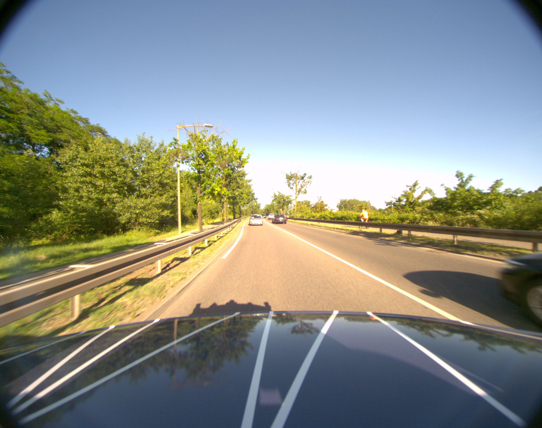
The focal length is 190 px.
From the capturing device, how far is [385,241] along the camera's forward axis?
973cm

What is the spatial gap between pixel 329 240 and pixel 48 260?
11.7 meters

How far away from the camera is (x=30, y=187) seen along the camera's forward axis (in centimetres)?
769

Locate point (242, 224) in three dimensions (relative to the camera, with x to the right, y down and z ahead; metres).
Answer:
(-4.16, 1.20, 26.61)

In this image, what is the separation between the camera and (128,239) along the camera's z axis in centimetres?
1077

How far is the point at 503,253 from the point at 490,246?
1.37 metres

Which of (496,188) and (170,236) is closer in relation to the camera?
(496,188)

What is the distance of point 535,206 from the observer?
27.4 ft

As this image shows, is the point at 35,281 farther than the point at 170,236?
No

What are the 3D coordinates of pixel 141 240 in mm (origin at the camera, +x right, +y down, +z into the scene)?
(-7719, 1442, 11255)

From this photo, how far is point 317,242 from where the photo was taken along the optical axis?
34.0 ft

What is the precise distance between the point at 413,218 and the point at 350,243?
317 inches

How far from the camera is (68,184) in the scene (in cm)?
1190

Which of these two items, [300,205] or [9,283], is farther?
[300,205]

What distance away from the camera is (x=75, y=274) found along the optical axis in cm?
522

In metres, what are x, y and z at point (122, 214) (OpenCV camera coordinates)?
(-9.61, -0.09, 12.22)

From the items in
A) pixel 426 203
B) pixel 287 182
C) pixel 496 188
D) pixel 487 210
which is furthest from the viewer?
pixel 287 182

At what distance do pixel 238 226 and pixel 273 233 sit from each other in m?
9.13

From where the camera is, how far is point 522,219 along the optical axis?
906 centimetres

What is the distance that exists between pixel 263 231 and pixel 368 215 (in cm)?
917

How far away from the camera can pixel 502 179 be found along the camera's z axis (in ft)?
34.6

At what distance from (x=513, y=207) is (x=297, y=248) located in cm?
1099

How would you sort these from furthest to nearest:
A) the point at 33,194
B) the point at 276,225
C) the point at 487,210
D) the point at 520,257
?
the point at 276,225
the point at 487,210
the point at 33,194
the point at 520,257
